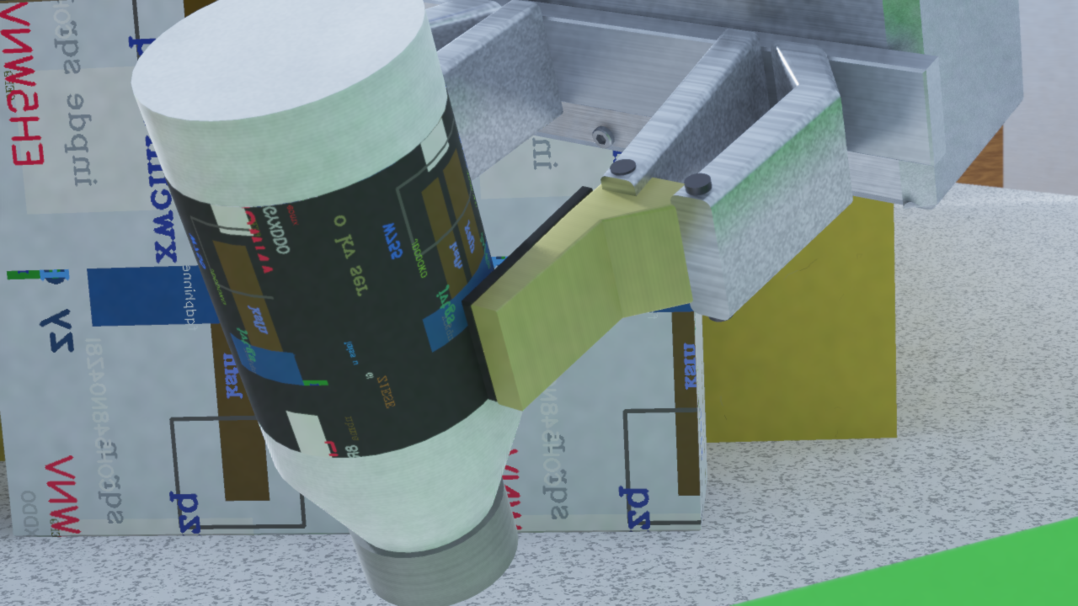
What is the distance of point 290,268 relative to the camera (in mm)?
272

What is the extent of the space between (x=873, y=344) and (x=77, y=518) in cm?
28.2

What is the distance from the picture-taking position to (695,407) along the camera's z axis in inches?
21.31

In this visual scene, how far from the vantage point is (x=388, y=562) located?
12.63 inches

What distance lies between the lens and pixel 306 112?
0.844 ft

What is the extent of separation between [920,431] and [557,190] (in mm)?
196

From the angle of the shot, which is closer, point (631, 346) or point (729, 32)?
point (729, 32)

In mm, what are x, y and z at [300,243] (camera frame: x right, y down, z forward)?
(-36, -9, 269)

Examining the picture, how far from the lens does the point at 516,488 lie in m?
0.553

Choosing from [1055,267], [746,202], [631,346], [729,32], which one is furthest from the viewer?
[1055,267]

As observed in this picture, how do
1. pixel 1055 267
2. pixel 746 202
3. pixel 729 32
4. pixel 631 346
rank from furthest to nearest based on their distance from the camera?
pixel 1055 267 → pixel 631 346 → pixel 729 32 → pixel 746 202

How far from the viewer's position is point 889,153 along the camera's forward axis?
13.09 inches

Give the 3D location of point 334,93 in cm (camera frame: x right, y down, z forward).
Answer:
(-2.9, -3.0, 25.8)

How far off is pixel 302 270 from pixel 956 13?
14.0 centimetres

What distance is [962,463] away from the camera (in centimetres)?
60.8

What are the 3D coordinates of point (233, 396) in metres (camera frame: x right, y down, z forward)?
(-0.096, 0.029, 0.559)

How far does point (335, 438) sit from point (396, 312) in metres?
0.026

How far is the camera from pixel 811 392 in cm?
64.5

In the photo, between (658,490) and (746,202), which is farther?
(658,490)

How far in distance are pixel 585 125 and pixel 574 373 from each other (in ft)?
0.556

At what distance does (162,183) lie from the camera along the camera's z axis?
54.9 cm

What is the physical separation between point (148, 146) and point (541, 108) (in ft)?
0.698

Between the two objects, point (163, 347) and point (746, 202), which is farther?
point (163, 347)
